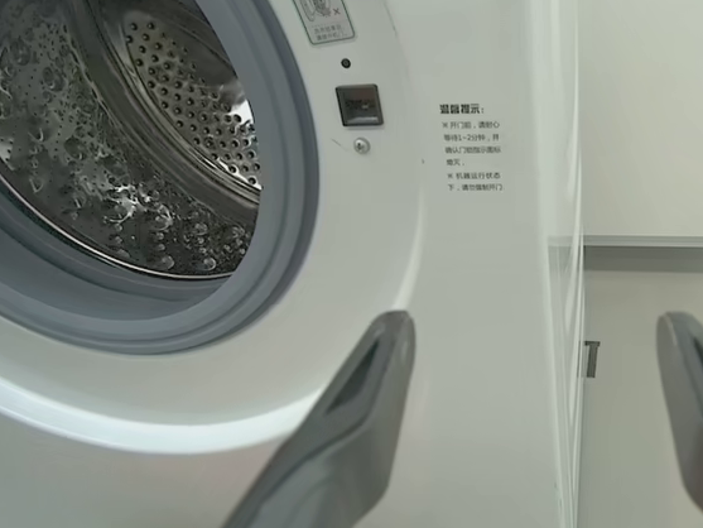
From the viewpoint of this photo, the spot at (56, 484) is fifty-five centimetres away.
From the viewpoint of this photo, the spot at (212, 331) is forty-three centimetres away.
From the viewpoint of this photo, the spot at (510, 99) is twenty-seven centimetres away.
